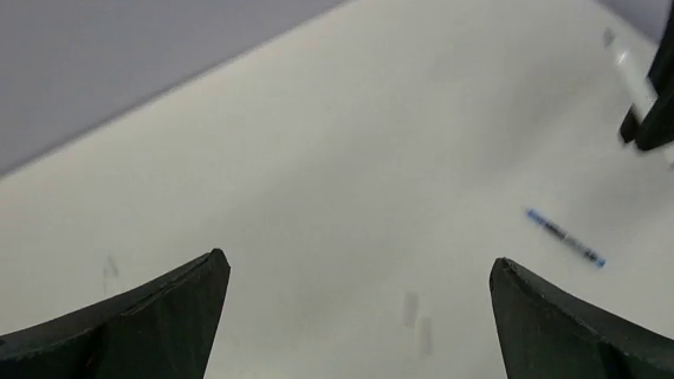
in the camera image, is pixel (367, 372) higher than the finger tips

no

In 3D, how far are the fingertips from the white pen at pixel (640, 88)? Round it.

25 cm

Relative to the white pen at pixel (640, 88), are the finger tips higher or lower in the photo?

lower

